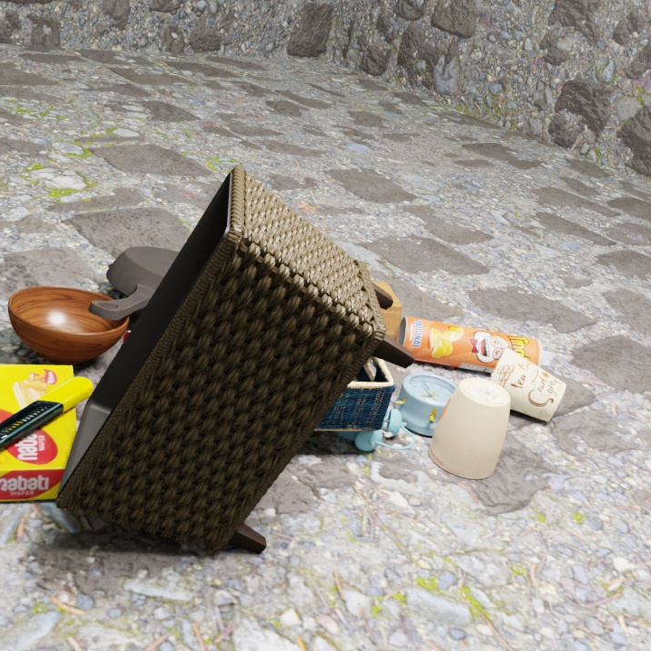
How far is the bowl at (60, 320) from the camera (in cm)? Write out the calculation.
Opposite edges: (8, 313), (128, 324)
Actual size across the line of sight ~ 15.3 cm
Apparent size = sqrt((128 - 8)**2 + (324 - 313)**2) = 121 px
Focal length ~ 830 px
Distance from the camera = focal length * actual size / apparent size = 830 * 15.3 / 121 = 105.0 cm
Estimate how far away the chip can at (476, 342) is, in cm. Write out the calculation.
Opposite edges: (397, 336), (539, 360)
Actual size across the line of sight ~ 21.8 cm
Apparent size = sqrt((539 - 397)**2 + (360 - 336)**2) = 144 px
Distance from the camera = focal length * actual size / apparent size = 830 * 21.8 / 144 = 125.7 cm
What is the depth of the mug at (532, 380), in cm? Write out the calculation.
Opposite edges: (494, 368), (558, 407)
Actual size across the line of sight ~ 10.7 cm
Apparent size = sqrt((558 - 494)**2 + (407 - 368)**2) = 75 px
Distance from the camera = focal length * actual size / apparent size = 830 * 10.7 / 75 = 118.4 cm
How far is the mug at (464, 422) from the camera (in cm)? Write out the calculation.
Opposite edges: (490, 380), (455, 475)
Actual size across the line of sight ~ 12.6 cm
Apparent size = sqrt((490 - 455)**2 + (475 - 380)**2) = 101 px
Distance from the camera = focal length * actual size / apparent size = 830 * 12.6 / 101 = 103.5 cm
